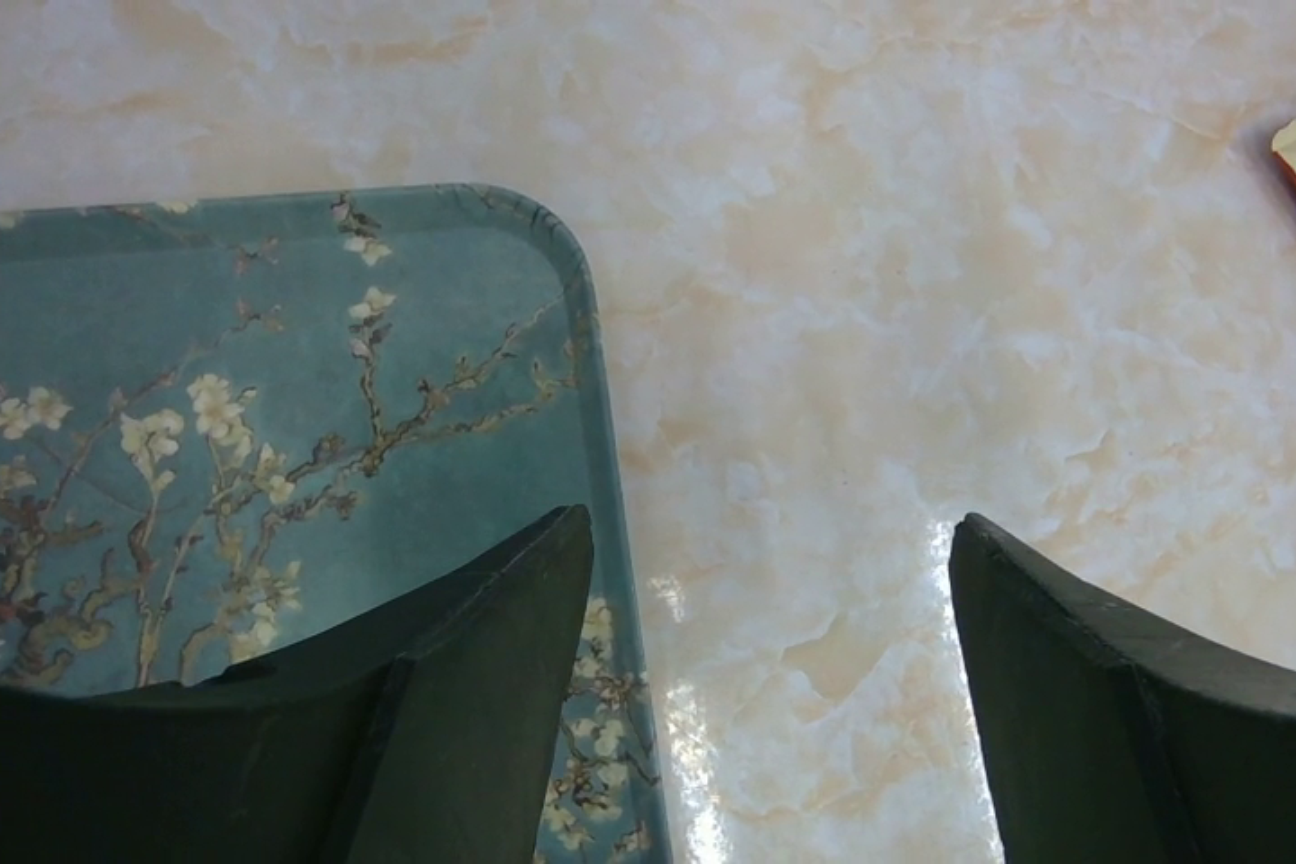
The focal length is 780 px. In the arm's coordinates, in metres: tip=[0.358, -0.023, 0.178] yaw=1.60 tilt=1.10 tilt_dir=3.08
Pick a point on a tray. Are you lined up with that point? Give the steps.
Tray: at (260, 360)
Going straight down, the gripper lands at: (695, 570)
Offset right in the picture ≈ -0.161 m
Offset up in the picture ≈ 0.073 m
Picture right, in the arm's axes = (cos(yaw), sin(yaw)) = (cos(1.60), sin(1.60)) = (-0.029, 1.000)
Picture up, in the arm's axes = (-sin(yaw), cos(yaw)) = (-1.000, -0.029)
Move = offset right * picture right + offset up * picture up = -0.161 * (-0.029, 1.000) + 0.073 * (-1.000, -0.029) = (-0.068, -0.163) m
Target = tip + move = (0.358, -0.023) + (-0.068, -0.163) = (0.290, -0.186) m
Length of the move = sqrt((-0.068)^2 + (-0.163)^2) = 0.177 m
Lined up (within 0.02 m)? 0.177 >= 0.02, so no
